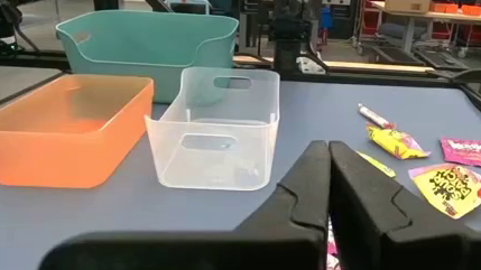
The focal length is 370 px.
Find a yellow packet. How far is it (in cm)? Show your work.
Pixel: (391, 139)
Edges: (373, 125), (419, 157)
Size in pixels = √((419 − 373)² + (157 − 125)²) = 56 px
Real size ≈ 7.5 cm
Depth = focal length × real size / size in pixels = 370 × 7.5 / 56 = 49.6 cm
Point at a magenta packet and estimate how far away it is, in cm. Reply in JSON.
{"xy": [474, 152], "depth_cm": 50.1}
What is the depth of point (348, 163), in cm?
8.8
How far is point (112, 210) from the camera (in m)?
0.35
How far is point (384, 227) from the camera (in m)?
0.06
